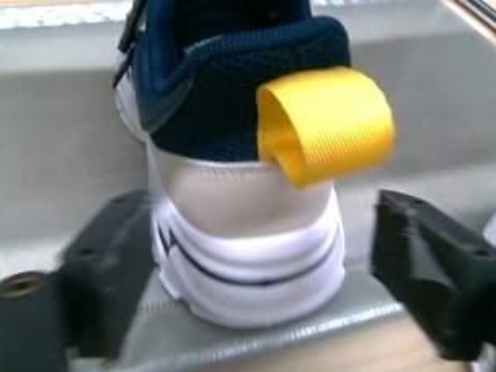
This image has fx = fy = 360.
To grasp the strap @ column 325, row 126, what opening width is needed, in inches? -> 1.3 in
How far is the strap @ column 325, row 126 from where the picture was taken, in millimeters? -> 80 mm
